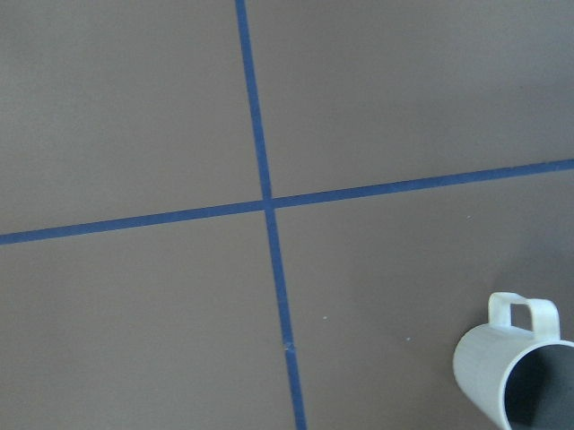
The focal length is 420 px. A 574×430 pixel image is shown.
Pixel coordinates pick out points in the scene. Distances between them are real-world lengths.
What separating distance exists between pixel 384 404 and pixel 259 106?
0.303m

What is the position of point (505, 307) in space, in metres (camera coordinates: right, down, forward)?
(0.194, 0.081, 0.371)

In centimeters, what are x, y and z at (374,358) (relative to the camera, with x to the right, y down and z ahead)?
(8.0, 13.0, 38.3)

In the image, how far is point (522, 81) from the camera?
40.1 centimetres

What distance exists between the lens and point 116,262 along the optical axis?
0.397 metres

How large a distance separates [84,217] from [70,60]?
0.521 feet

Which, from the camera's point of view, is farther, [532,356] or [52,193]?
[52,193]

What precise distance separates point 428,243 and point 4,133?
0.427 m

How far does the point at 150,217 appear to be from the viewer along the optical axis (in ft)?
1.311

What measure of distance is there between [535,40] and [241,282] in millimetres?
369

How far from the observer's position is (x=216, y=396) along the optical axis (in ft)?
1.258

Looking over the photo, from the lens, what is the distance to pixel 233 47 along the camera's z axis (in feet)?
1.352

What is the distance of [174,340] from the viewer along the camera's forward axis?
0.389 metres

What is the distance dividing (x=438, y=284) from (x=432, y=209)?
2.77 inches

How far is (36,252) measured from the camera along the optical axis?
400 millimetres

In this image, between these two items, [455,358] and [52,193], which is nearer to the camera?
[455,358]

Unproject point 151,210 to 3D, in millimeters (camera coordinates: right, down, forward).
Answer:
(-131, -6, 400)

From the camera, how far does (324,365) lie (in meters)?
0.384

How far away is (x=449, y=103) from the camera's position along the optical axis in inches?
15.81

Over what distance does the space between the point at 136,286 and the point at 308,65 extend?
10.60 inches
